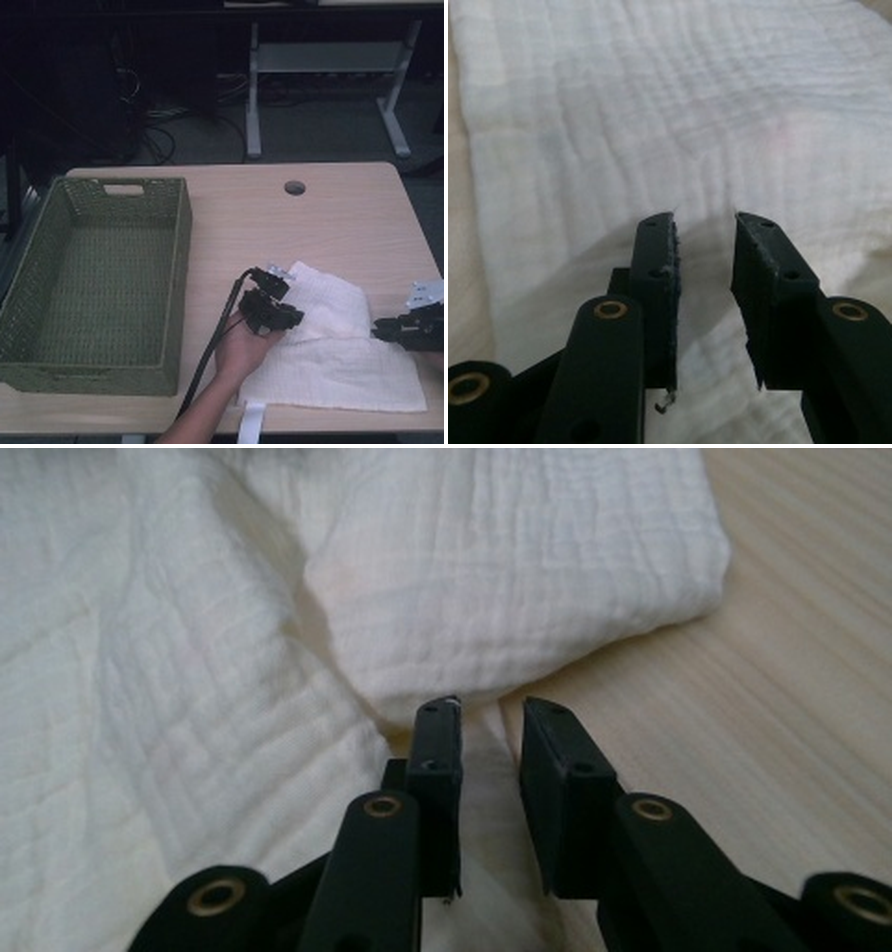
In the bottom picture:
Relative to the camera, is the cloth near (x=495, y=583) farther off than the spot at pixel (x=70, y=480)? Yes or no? No
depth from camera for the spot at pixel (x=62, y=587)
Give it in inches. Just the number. 6.3
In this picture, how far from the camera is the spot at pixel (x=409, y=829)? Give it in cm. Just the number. 6.3
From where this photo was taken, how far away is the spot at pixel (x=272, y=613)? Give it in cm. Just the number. 9.6
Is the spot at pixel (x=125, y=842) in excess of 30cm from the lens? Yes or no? No
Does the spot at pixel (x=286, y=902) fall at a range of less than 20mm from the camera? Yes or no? No
